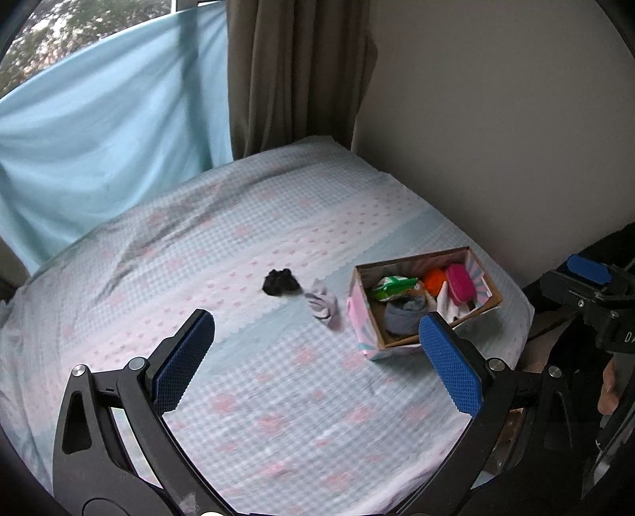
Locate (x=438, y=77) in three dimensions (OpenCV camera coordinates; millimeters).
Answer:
(415, -580, 600)

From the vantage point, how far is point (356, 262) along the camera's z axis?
623mm

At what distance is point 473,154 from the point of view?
0.662 metres

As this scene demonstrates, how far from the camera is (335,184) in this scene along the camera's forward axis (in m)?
0.797

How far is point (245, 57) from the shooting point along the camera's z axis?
56.2 centimetres

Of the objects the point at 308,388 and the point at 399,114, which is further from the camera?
the point at 399,114

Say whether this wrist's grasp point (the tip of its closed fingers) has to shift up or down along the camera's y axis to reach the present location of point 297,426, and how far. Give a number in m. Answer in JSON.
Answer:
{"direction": "down", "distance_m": 0.294}

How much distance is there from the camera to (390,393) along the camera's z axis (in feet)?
1.356

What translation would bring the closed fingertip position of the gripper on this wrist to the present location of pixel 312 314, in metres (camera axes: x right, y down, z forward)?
(-0.008, 0.109, 0.391)

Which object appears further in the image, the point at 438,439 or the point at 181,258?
the point at 181,258

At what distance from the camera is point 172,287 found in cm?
52.0

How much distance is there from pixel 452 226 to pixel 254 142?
783mm

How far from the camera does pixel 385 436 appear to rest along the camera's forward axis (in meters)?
0.354

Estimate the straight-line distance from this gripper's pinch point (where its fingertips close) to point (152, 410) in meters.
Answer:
0.097

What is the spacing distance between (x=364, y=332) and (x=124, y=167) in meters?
0.938

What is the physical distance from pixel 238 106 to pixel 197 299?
646mm

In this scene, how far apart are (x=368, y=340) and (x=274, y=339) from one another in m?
0.189

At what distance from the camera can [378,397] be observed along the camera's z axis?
409 mm

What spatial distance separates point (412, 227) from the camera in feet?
2.362

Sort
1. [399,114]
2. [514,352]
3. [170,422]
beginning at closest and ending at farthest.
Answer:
[170,422] < [514,352] < [399,114]

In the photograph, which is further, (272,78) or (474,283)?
(272,78)

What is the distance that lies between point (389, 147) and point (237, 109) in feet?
2.066

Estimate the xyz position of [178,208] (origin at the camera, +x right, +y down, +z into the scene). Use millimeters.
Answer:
(-410, -120, 641)

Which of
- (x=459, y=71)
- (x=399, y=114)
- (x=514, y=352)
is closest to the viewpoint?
(x=514, y=352)

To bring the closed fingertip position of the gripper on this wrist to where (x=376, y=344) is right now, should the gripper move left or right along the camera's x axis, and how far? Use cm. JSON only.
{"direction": "right", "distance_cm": 10.9}

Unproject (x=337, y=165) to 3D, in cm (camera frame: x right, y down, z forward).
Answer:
(7.8, -30.1, 85.5)

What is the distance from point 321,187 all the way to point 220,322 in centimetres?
51.4
